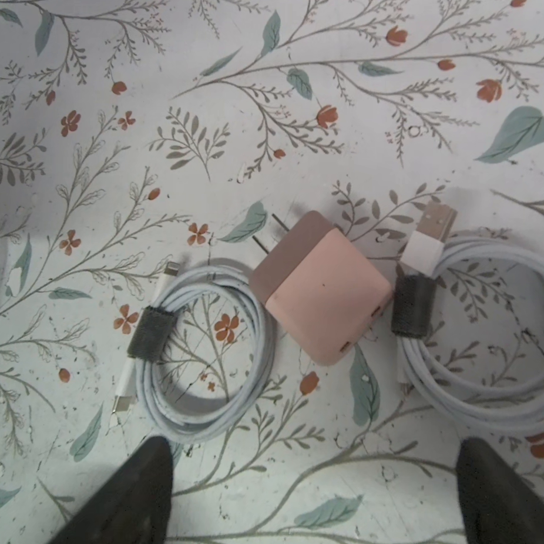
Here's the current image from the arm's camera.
How wide is the pink charger at [318, 285] from the gripper's point of view? Roughly is fine. Reply in plain English. Approximately 5 cm.
Can you tell how far the pink charger at [318, 285] is from the camera? Roughly is fine. Reply in plain English. It's 16 cm away.
